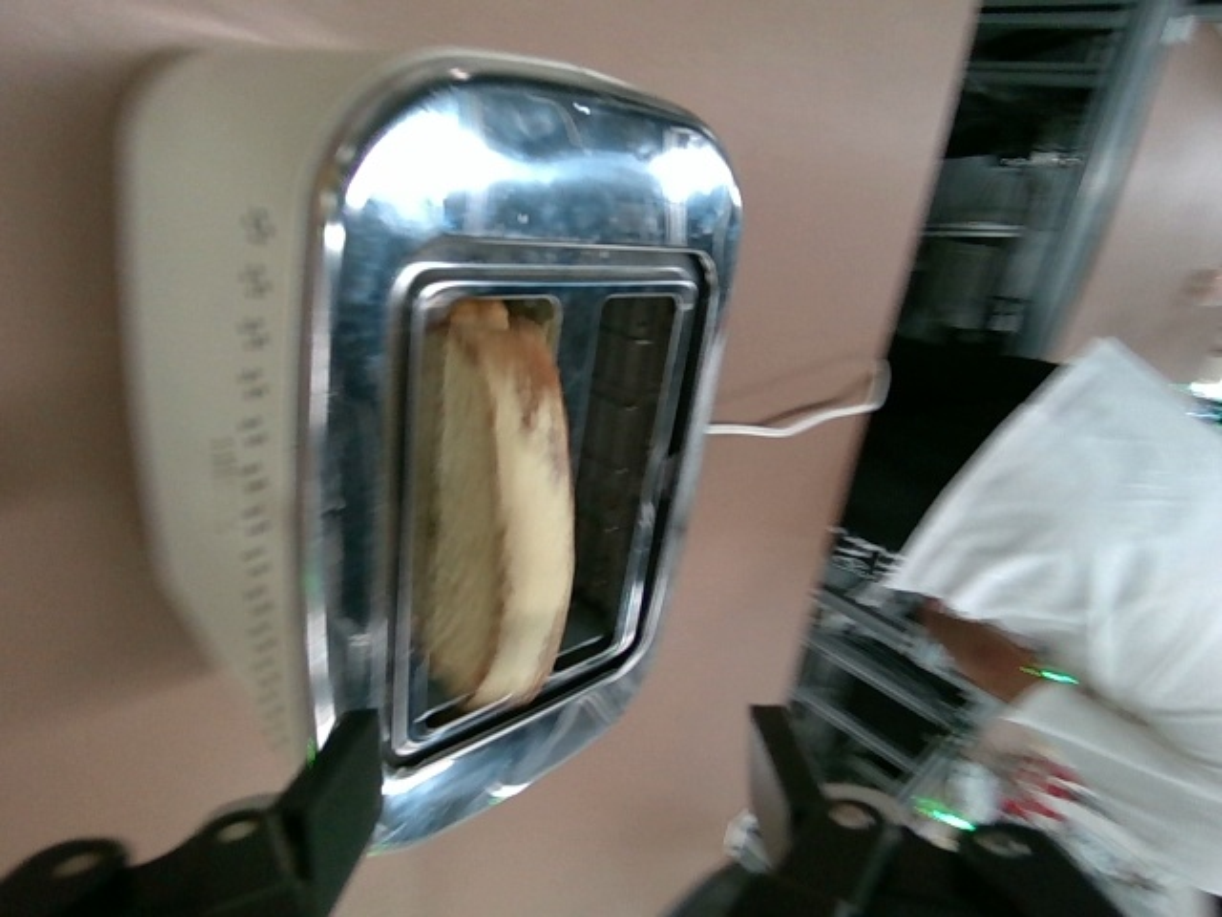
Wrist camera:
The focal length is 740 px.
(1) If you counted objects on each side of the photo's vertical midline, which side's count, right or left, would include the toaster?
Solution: left
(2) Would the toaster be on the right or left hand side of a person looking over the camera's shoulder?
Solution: left
